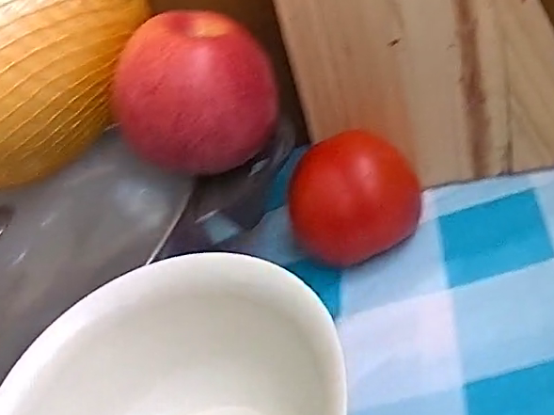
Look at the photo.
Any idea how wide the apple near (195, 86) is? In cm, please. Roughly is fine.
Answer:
8 cm
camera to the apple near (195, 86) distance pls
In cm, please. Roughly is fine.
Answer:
31 cm
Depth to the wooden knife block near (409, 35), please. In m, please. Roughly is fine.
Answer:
0.32 m
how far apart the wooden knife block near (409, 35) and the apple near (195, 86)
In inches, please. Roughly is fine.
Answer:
4 in
